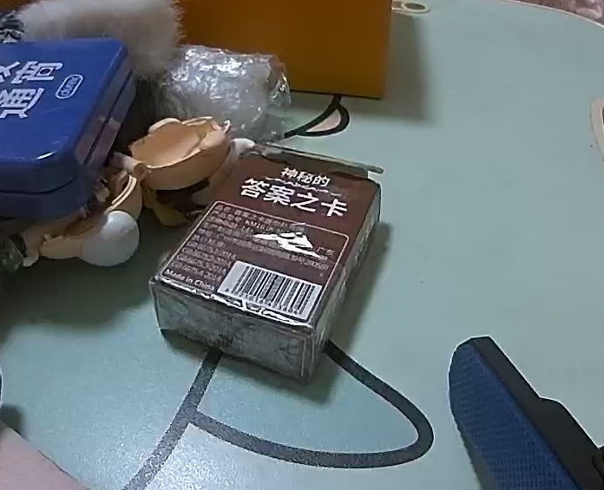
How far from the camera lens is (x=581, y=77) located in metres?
0.26

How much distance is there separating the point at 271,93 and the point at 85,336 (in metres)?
0.10

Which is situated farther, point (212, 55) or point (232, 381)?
point (212, 55)

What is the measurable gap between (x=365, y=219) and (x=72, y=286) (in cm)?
8.4

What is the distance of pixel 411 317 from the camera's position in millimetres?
143

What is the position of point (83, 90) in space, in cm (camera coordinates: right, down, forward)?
(-5.8, -4.1, 13.3)

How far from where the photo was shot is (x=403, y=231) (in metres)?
0.17

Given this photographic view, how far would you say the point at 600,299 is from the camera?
148 millimetres

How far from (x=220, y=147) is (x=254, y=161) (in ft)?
0.04

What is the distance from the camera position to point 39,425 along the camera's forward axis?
0.11 meters

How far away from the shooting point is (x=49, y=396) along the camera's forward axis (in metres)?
0.12

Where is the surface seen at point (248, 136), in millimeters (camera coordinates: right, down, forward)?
(-18, -37, 181)

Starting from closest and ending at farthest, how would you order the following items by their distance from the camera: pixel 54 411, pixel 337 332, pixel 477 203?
pixel 54 411
pixel 337 332
pixel 477 203

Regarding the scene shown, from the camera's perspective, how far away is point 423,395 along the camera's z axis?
125 mm

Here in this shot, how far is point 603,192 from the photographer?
0.19 meters

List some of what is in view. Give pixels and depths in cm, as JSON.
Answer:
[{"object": "brown card box", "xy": [266, 264], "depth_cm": 12.8}]

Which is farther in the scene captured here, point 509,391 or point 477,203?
point 477,203

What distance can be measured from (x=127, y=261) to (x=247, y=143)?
0.05m
